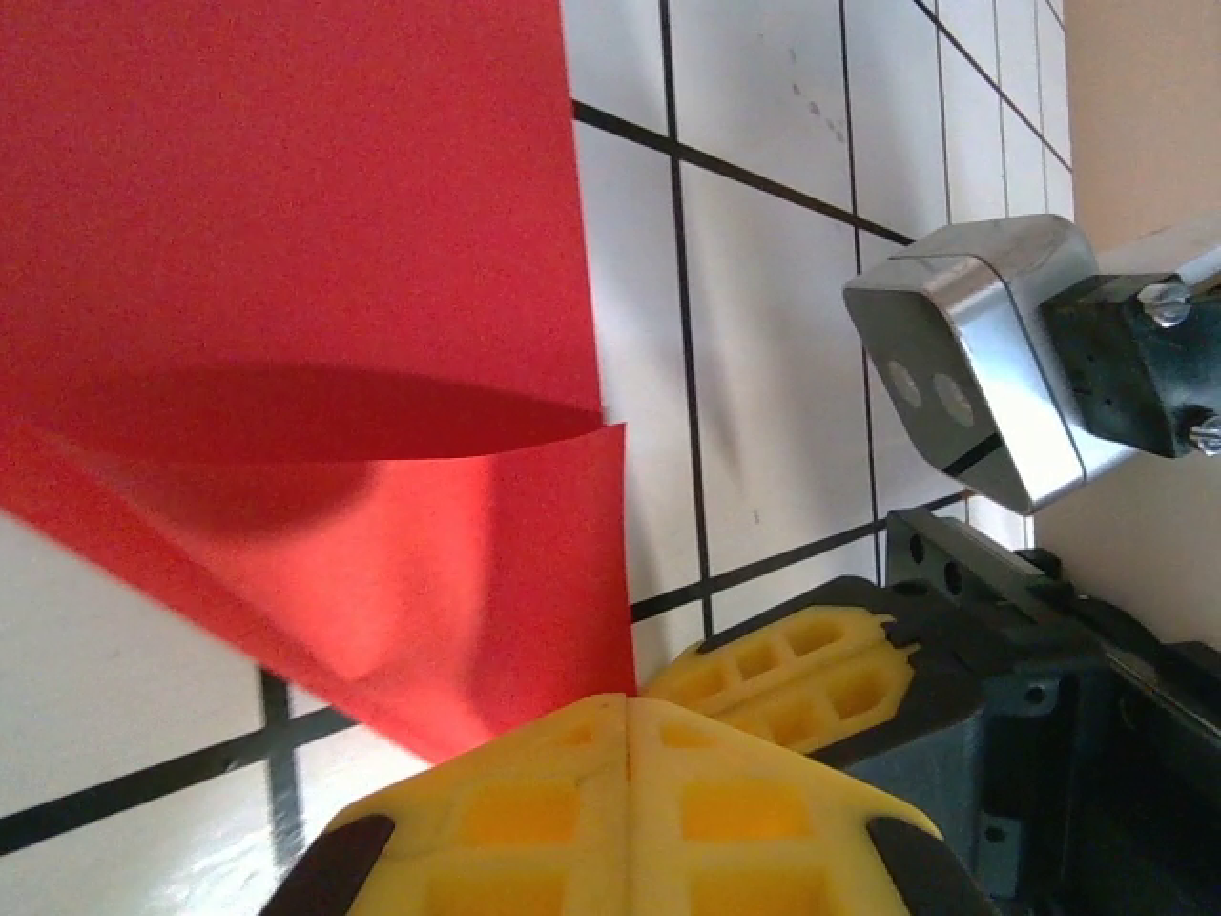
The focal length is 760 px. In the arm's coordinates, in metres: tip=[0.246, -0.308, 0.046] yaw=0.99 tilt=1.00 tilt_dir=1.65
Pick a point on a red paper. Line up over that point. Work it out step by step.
Red paper: at (298, 373)
Spot straight below the gripper: (441, 695)
Gap right in the picture ~ -0.024 m
Gap up in the picture ~ 0.047 m
Picture right, in the arm's axes = (cos(yaw), sin(yaw)) = (cos(0.99), sin(0.99)) = (0.549, 0.836)
Picture up, in the arm's axes = (-sin(yaw), cos(yaw)) = (-0.836, 0.549)
Move = gap right * picture right + gap up * picture up = -0.024 * (0.549, 0.836) + 0.047 * (-0.836, 0.549) = (-0.052, 0.006) m
New position = tip + move = (0.246, -0.308) + (-0.052, 0.006) = (0.194, -0.302) m
Length of the move = sqrt((-0.052)**2 + 0.006**2) = 0.052 m
Lined up already (within 0.02 m)? 0.052 >= 0.02, so no
